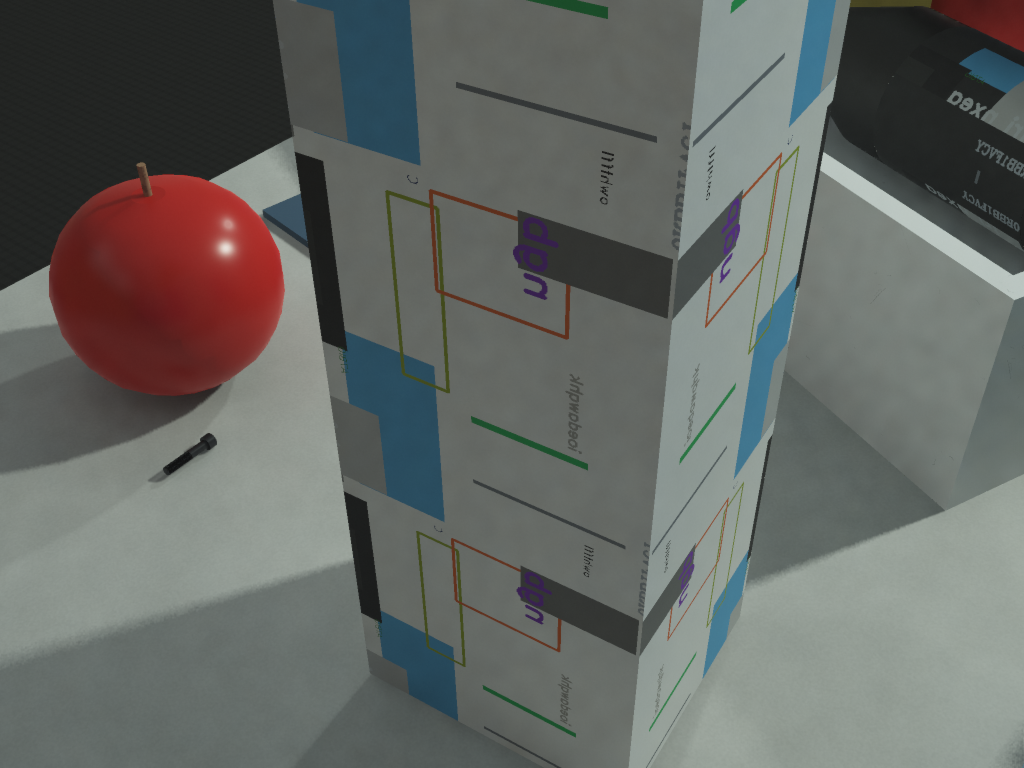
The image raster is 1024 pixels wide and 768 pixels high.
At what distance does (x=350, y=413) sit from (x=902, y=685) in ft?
0.518

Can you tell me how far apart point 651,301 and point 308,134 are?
6.6cm

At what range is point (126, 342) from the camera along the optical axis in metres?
0.342

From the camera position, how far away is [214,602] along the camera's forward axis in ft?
1.033

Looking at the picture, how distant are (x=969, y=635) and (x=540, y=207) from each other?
19.4 cm

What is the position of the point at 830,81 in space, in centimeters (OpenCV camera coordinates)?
(5.7, -5.4, 20.8)

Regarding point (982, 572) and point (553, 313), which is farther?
point (982, 572)

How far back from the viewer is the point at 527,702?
26.2 cm

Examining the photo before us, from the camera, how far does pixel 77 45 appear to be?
7.488 feet

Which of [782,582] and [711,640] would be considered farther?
[782,582]

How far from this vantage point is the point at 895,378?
1.114ft

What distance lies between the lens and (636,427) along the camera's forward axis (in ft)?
0.636

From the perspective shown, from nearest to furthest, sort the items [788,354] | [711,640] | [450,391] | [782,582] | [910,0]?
[450,391]
[711,640]
[782,582]
[788,354]
[910,0]

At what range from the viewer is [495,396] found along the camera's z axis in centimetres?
20.9

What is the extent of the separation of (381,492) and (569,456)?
0.055 m

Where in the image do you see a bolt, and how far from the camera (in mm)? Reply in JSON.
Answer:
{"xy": [191, 453], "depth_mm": 355}

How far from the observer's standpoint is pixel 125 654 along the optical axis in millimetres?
302

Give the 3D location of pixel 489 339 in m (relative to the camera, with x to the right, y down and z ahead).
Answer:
(-0.004, -0.008, 0.201)
